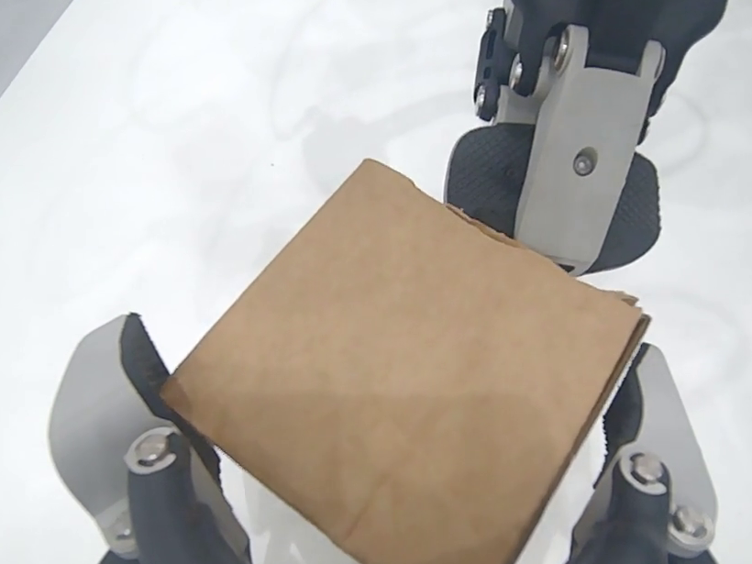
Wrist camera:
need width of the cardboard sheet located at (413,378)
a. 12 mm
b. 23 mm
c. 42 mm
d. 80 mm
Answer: d.
